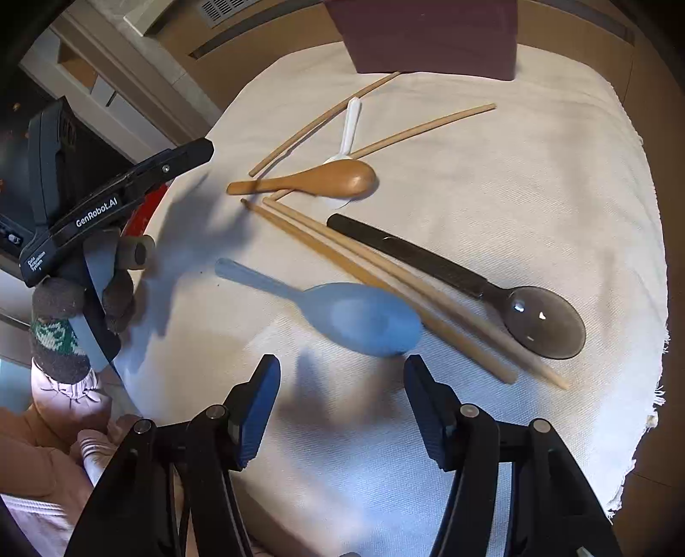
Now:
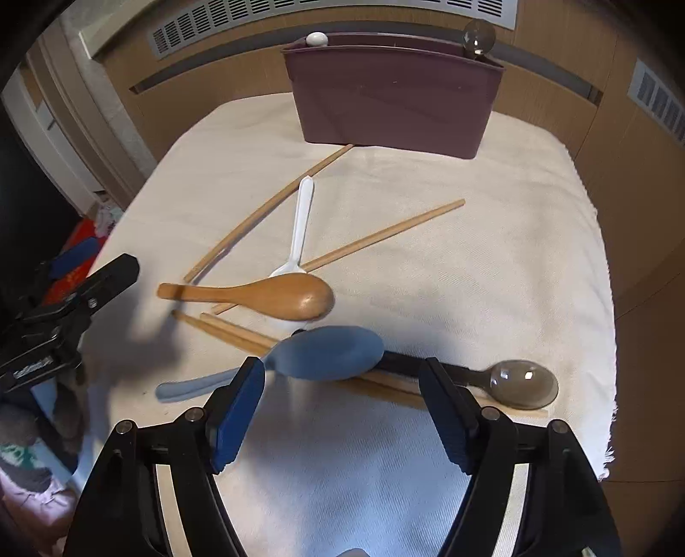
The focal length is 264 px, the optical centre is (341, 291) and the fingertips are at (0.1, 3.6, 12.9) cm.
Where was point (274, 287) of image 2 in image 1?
[325, 171]
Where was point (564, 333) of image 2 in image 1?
[603, 221]
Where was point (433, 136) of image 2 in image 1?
[467, 60]
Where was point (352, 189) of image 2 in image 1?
[396, 101]
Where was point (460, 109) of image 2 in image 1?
[485, 33]
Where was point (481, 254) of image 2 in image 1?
[513, 147]
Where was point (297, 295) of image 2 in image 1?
[345, 176]
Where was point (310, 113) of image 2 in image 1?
[358, 49]
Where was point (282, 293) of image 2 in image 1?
[332, 175]
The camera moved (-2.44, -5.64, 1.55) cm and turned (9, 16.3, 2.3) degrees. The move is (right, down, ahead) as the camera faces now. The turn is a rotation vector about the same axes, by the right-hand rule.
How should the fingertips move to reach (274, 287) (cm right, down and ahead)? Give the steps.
Same point in image 1: (325, 171)
Lens distortion: too large to triangulate
Estimated depth ~ 15.9 cm
Right of the camera = (x - centre x) * depth / focal length = (274 - 341) * 15.9 / 264 = -4.0 cm
Down from the camera = (y - centre y) * depth / focal length = (287 - 291) * 15.9 / 264 = -0.2 cm
From the fingertips = (right, down, depth) - fingertips = (-4.0, -0.2, 15.9) - (0.1, 3.6, 12.9) = (-4.1, -3.8, 3.0) cm
Between the fingers? no
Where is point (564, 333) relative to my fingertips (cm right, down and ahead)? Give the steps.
Same point in image 1: (603, 221)
Lens distortion: too large to triangulate
Estimated depth ~ 12.8 cm
Right of the camera ~ 15.0 cm
Down from the camera ~ 2.8 cm
From the fingertips = (right, down, depth) - fingertips = (15.0, 2.8, 12.8) - (0.1, 3.6, 12.9) = (14.9, -0.8, -0.1) cm
Between the fingers? no
